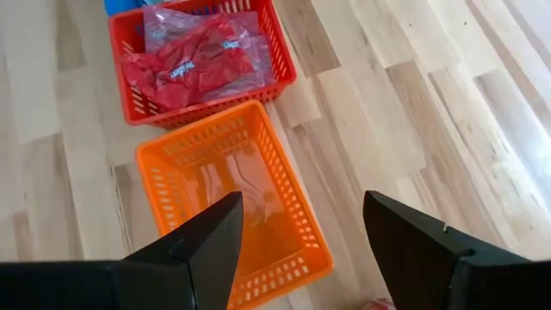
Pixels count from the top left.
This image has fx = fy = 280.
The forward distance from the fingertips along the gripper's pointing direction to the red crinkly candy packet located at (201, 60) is 177 millimetres.
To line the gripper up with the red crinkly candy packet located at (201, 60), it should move 84 millimetres left and 48 millimetres up.
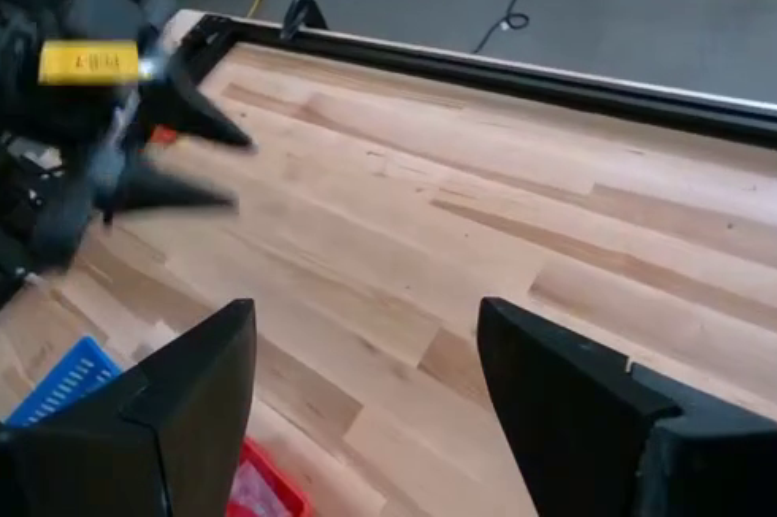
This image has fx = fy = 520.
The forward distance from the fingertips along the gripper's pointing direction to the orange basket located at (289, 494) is 150 millimetres.
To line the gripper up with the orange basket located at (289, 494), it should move 34 millimetres left and 214 millimetres down.
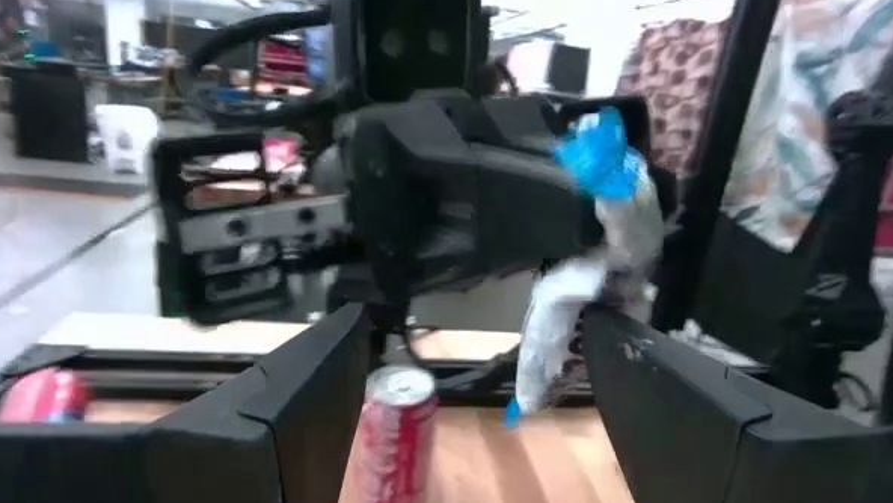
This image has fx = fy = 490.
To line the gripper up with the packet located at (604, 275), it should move 27 millimetres right and 11 millimetres up.
